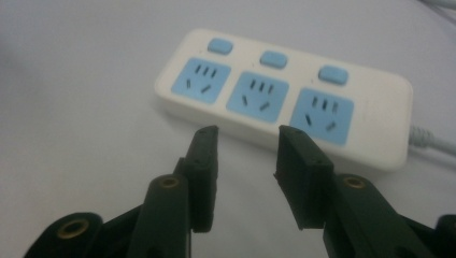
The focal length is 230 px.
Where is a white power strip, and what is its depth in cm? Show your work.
Position in the image: (242, 84)
Edges: (163, 70), (408, 129)
Size in the image = √((408 − 163)² + (129 − 70)²) = 252 px
True size ≈ 16.6 cm
Distance from the camera = focal length × true size ÷ size in the image = 230 × 16.6 ÷ 252 = 15.2 cm
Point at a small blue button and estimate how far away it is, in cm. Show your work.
Position in the image: (274, 59)
Edges: (261, 56), (286, 62)
Size in the image = √((286 − 261)² + (62 − 56)²) = 26 px
True size ≈ 1.9 cm
Distance from the camera = focal length × true size ÷ size in the image = 230 × 1.9 ÷ 26 = 16.8 cm
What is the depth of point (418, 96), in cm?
18.3
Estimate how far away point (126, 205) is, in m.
0.16
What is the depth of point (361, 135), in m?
0.14
